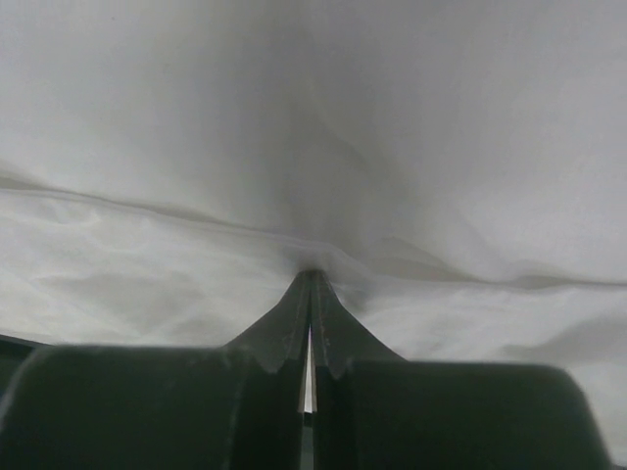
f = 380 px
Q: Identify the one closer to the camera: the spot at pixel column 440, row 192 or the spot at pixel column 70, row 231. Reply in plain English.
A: In this photo, of the spot at pixel column 440, row 192 and the spot at pixel column 70, row 231, the one closer to the camera is the spot at pixel column 440, row 192.
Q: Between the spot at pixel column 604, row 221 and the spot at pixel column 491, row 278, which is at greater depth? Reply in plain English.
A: In this photo, of the spot at pixel column 604, row 221 and the spot at pixel column 491, row 278, the more distant one is the spot at pixel column 491, row 278.
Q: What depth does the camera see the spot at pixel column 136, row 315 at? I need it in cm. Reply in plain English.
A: The spot at pixel column 136, row 315 appears at a camera distance of 18.4 cm.
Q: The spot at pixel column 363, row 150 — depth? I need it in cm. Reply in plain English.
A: Looking through the camera, the spot at pixel column 363, row 150 is about 11.3 cm away.
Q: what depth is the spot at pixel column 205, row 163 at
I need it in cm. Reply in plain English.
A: The spot at pixel column 205, row 163 sits 12.6 cm from the camera.
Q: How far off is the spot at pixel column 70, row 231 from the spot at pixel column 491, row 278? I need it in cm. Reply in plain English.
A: The distance from the spot at pixel column 491, row 278 to the spot at pixel column 70, row 231 is 16.4 cm.
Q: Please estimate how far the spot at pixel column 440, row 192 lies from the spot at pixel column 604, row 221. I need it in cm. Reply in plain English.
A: The direct distance between the spot at pixel column 440, row 192 and the spot at pixel column 604, row 221 works out to 4.8 cm.
